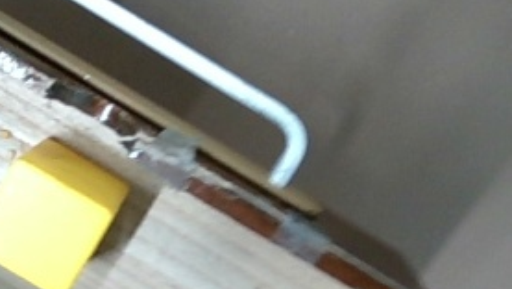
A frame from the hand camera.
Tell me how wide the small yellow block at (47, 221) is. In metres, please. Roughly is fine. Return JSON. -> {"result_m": 0.05}
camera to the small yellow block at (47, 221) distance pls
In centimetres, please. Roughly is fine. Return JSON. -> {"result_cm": 32}
